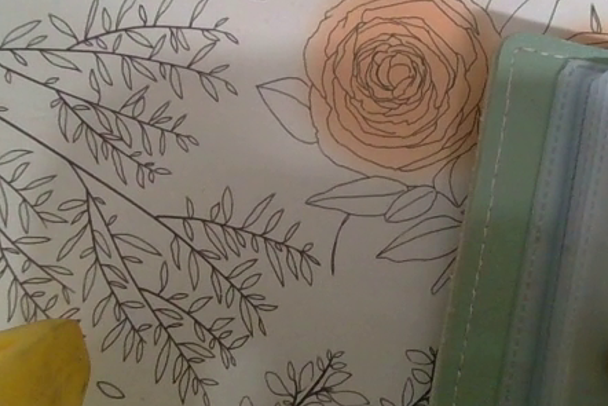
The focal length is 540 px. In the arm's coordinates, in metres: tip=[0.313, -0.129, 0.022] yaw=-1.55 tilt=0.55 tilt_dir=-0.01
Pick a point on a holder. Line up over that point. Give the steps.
Holder: pixel (490, 267)
Where the gripper would land: (349, 326)
Offset right in the picture ≈ 0.024 m
Offset up in the picture ≈ 0.011 m
Picture right, in the arm's axes = (cos(yaw), sin(yaw)) = (cos(-1.55), sin(-1.55)) = (0.021, -1.000)
Picture up, in the arm's axes = (-sin(yaw), cos(yaw)) = (1.000, 0.021)
Move = offset right * picture right + offset up * picture up = 0.024 * (0.021, -1.000) + 0.011 * (1.000, 0.021) = (0.012, -0.024) m
Goal = tip + move = (0.313, -0.129) + (0.012, -0.024) = (0.325, -0.153) m
Distance to move = sqrt(0.012^2 + (-0.024)^2) = 0.027 m
Lined up before moving (within 0.02 m)? 0.027 >= 0.02, so no
